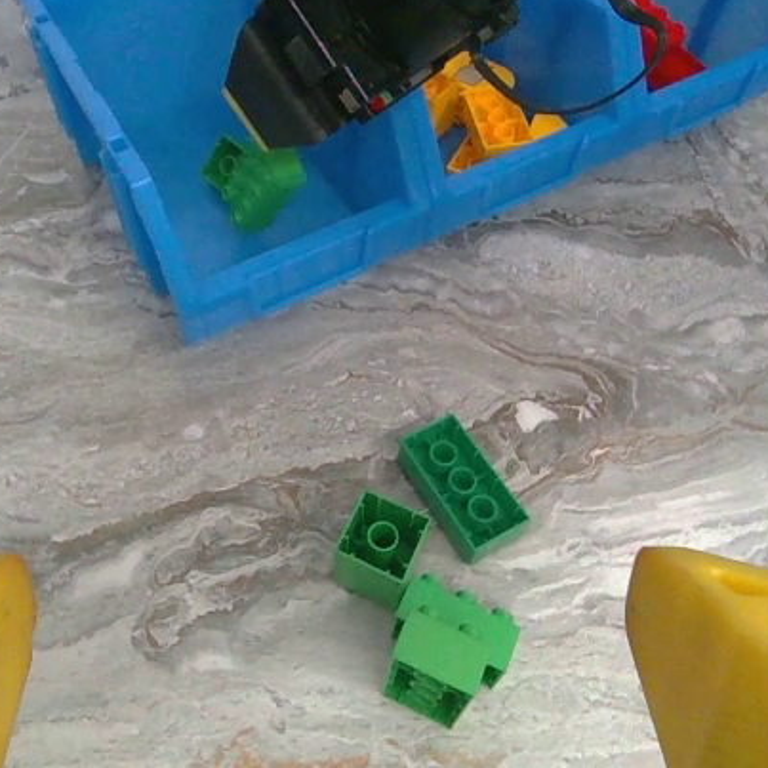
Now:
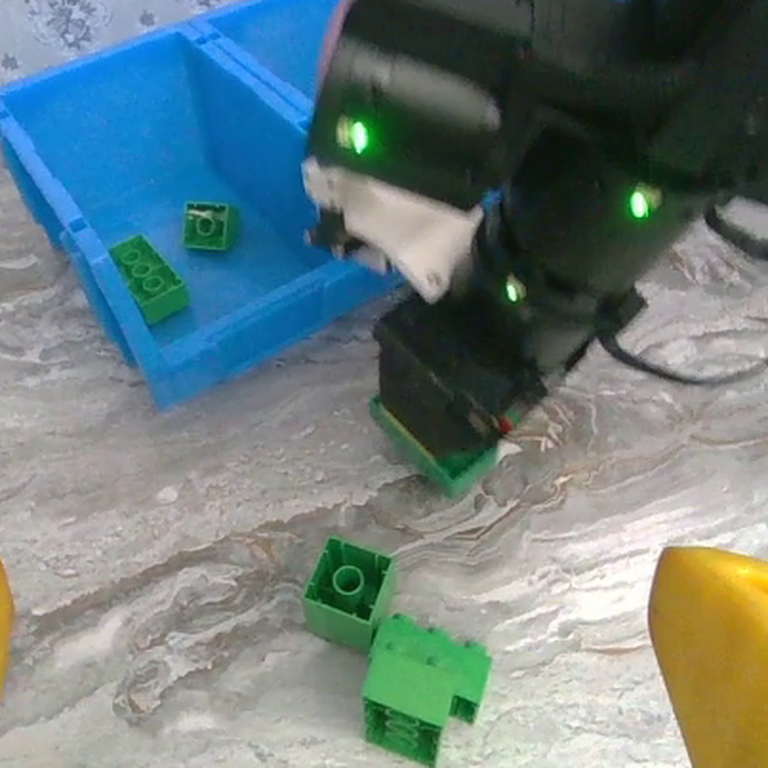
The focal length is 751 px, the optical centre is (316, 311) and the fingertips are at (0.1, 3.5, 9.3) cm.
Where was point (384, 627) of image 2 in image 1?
[413, 587]
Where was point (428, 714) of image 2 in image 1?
[459, 681]
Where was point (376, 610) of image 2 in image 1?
[409, 570]
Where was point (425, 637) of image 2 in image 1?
[456, 602]
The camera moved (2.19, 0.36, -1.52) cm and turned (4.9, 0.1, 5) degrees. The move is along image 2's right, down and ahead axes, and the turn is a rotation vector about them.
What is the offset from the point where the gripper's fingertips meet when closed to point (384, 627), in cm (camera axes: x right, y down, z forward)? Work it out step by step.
In image 1: (413, 587)
Lens distortion: small
Without the rotation = (413, 587) rotated by (-4.9, -0.1, -5) degrees = (443, 652)
Disparity in x = 443 - 384 = 59 px
Pixels from centre = 443 - 316 = 127 px
Depth = (focal length * move right - pixels from centre * move ahead) / disparity = (751 * 2.19 - 127 * (-1.52)) / 59 = (1644.69 - (-193.04)) / 59 = 1837.73 / 59 = 31.1 cm
Right of the camera = (x - centre x) * depth / focal length = (384 - 316) * 31.1 / 751 = 2.8 cm
Down from the camera = (y - centre y) * depth / focal length = (627 - 311) * 31.1 / 751 = 13.1 cm
From the fingertips = (right, down, depth) - fingertips = (2.8, 13.1, 31.1) - (0.1, 3.5, 9.3) = (2.7, 9.6, 21.8) cm
Is that point where the fingertips would close? no
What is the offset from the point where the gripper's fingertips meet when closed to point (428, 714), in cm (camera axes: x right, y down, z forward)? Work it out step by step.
In image 1: (459, 681)
Lens distortion: small
Without the rotation = (459, 681) rotated by (-4.9, -0.1, -5) degrees = (500, 749)
Disparity in x = 500 - 428 = 72 px
Pixels from centre = 500 - 316 = 184 px
Depth = (focal length * move right - pixels from centre * move ahead) / disparity = (751 * 2.19 - 184 * (-1.52)) / 72 = (1644.69 - (-279.68)) / 72 = 1924.37 / 72 = 26.7 cm
Right of the camera: about 4.1 cm
Down from the camera: about 14.5 cm
From the fingertips = (right, down, depth) - fingertips = (4.1, 14.5, 26.7) - (0.1, 3.5, 9.3) = (4.0, 11.0, 17.4) cm
Is that point where the fingertips would close? no
